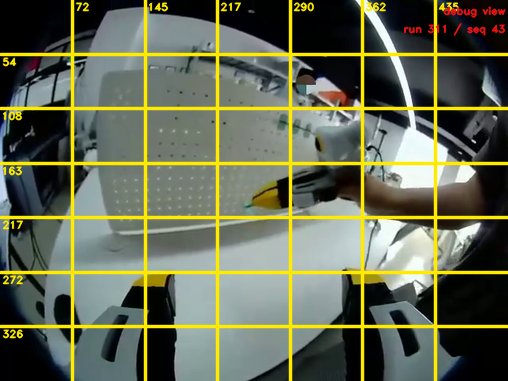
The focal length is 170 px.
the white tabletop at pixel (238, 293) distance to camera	30 cm
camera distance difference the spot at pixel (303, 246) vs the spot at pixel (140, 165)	21 cm
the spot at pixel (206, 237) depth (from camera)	42 cm
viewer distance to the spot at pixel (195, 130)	31 cm
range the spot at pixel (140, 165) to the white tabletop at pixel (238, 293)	33 cm
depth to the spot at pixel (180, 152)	32 cm
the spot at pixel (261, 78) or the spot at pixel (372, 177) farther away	The spot at pixel (261, 78)
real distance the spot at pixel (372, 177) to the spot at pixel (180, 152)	35 cm
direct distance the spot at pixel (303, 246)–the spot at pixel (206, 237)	29 cm
